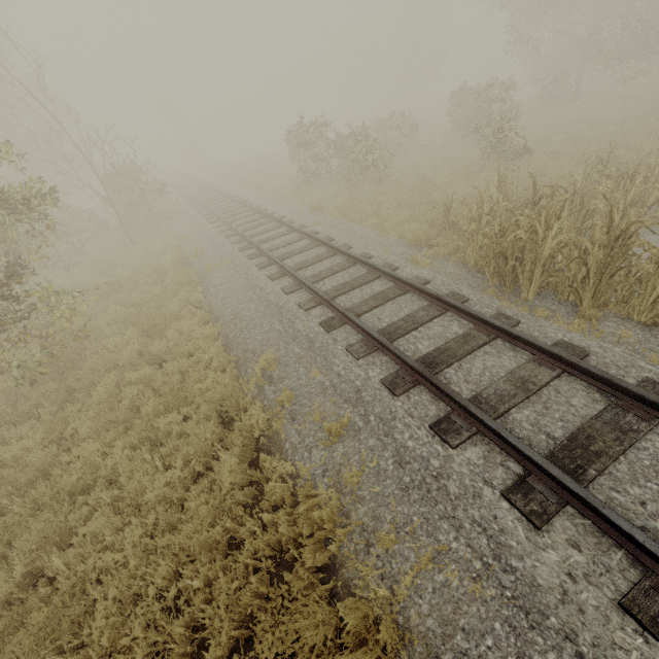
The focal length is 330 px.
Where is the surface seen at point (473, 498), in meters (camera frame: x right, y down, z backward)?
(1.47, 1.74, -3.38)

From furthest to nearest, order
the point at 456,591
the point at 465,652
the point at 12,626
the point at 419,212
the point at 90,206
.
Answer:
the point at 90,206
the point at 419,212
the point at 12,626
the point at 456,591
the point at 465,652

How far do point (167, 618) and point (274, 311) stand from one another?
17.5 ft

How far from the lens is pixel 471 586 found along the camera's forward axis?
2.92 meters

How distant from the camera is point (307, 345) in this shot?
619 centimetres

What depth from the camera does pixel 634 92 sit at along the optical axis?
20.9 metres

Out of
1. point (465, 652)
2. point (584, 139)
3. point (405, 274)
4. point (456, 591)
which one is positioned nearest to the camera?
point (465, 652)

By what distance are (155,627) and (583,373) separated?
19.1ft

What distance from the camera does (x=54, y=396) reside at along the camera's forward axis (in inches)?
272

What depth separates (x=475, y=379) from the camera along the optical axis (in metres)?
4.60

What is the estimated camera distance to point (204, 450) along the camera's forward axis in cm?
508

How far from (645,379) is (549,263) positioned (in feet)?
9.42

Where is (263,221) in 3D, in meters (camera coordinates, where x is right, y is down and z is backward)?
(-2.68, -4.34, -13.28)

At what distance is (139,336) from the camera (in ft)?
27.9

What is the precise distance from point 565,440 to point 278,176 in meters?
23.4

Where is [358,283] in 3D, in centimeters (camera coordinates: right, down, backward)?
(66, -103, -743)

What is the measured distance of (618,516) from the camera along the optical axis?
110 inches

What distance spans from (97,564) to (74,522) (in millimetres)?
990

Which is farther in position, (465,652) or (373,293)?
(373,293)

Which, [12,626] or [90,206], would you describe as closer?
[12,626]

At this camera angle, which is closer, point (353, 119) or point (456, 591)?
point (456, 591)
